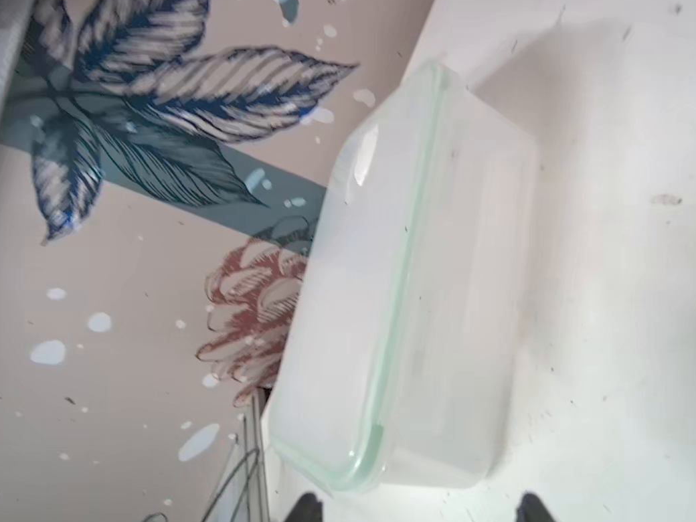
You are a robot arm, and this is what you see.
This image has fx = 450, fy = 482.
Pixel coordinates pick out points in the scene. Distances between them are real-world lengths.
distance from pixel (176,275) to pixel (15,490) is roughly 337mm
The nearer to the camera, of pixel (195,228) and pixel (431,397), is pixel (431,397).
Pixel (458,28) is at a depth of 386mm.
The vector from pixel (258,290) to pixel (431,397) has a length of 450mm.
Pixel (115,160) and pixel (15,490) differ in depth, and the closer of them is pixel (115,160).
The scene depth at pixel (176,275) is 580mm.
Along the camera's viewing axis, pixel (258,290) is 607mm out.
